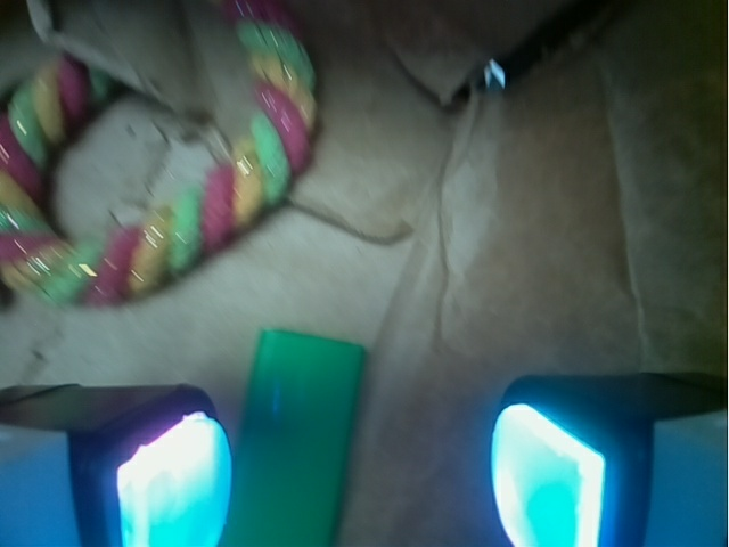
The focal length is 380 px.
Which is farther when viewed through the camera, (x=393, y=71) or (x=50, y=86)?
(x=393, y=71)

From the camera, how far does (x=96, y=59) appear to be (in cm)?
9.4

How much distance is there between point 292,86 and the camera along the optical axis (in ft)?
0.337

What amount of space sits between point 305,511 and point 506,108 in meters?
0.127

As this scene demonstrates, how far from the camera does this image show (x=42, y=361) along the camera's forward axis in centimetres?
10.0

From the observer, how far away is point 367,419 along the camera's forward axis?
0.112 meters

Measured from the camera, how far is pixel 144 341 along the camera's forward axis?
0.351 feet

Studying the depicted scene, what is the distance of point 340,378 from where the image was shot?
0.331ft

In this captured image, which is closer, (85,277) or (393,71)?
(85,277)

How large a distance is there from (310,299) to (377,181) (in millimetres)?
44

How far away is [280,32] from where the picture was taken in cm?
10.1

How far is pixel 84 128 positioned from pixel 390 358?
12.0 cm

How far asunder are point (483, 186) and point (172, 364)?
10.7 centimetres

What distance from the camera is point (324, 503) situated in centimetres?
9.5

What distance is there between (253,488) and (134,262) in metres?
0.066

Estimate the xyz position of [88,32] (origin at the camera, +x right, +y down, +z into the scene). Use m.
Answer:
(-0.072, -0.068, 0.095)

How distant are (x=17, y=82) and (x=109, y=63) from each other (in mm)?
43

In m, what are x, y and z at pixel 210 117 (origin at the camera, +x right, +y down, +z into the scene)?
(-0.043, -0.050, 0.115)

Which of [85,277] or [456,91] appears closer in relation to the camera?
[85,277]

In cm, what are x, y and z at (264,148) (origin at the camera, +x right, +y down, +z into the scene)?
(-2.2, -3.6, 10.2)

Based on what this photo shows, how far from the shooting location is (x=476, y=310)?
112 millimetres
